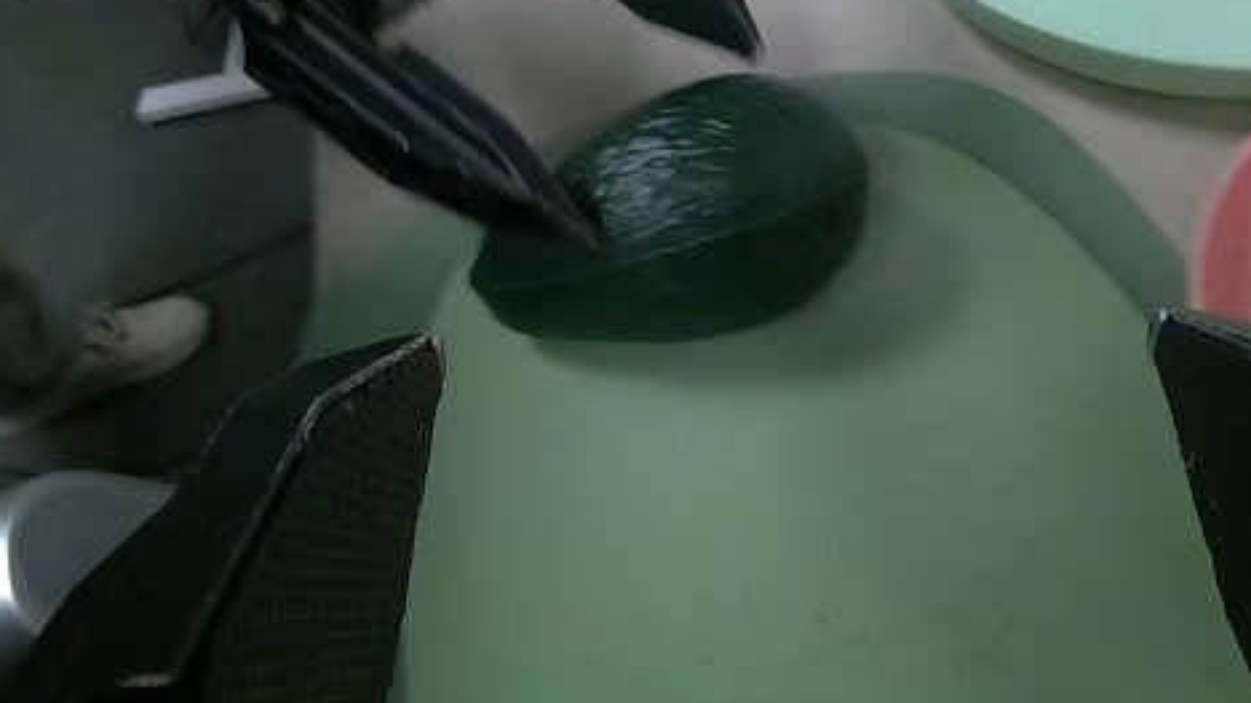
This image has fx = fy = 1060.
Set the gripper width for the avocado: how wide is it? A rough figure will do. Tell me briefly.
Close to 0.05 m.

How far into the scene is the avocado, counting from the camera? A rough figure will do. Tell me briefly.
0.21 m, roughly.

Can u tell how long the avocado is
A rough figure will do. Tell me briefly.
Best guess, 0.09 m.

